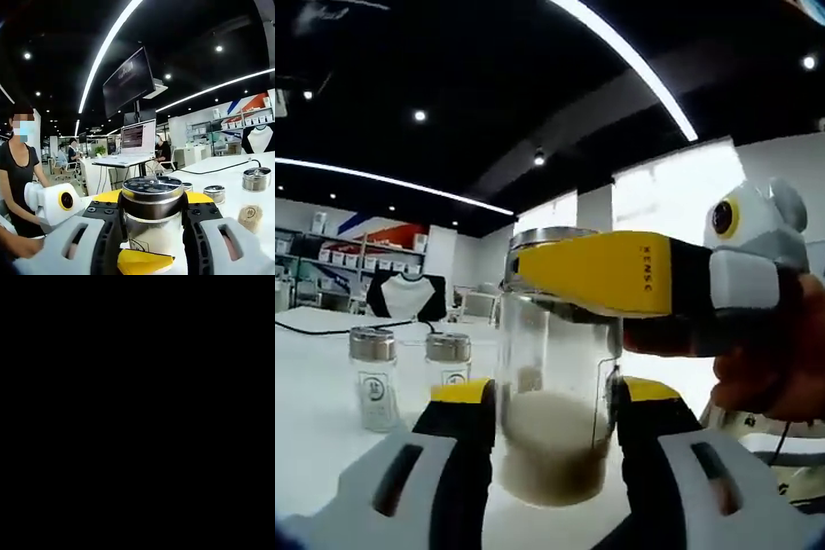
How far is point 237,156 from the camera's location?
781 millimetres

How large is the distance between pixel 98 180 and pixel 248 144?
215.7cm

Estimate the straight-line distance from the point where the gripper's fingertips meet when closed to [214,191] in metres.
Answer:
0.12

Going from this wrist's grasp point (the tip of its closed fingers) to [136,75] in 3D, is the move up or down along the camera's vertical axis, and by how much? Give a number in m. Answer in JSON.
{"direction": "up", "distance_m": 0.455}

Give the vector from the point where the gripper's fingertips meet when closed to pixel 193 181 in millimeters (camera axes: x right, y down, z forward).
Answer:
(225, 147, 357)

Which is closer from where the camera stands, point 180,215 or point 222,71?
point 180,215

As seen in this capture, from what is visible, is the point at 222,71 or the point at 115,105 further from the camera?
the point at 222,71

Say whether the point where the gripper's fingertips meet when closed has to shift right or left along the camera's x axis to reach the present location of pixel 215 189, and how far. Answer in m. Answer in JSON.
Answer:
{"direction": "right", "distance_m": 0.114}

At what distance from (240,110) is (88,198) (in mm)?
5248

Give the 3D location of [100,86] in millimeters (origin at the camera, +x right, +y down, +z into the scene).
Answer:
(-1212, -1610, 3483)

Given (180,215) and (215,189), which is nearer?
(180,215)

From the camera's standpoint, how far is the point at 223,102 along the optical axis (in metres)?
4.23

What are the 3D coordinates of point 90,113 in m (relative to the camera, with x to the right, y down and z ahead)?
(-2.282, -1.146, 5.408)

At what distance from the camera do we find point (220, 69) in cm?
254.0

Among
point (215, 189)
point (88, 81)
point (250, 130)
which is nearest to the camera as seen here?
point (215, 189)

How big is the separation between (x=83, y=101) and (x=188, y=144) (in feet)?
12.49

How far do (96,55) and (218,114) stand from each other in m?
4.93

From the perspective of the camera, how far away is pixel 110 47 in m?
2.11

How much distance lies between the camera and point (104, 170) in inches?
77.42

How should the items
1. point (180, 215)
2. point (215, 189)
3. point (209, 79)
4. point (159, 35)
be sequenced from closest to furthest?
point (180, 215)
point (215, 189)
point (159, 35)
point (209, 79)

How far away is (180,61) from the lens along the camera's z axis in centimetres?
254.7

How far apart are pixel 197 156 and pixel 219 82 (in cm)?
274.5

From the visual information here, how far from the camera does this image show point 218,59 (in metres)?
2.17

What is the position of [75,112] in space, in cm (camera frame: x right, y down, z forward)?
(-281.5, -111.9, 483.8)

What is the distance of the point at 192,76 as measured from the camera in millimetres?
3108

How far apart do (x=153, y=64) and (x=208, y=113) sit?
3.47 m

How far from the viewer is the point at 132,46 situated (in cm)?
214.6
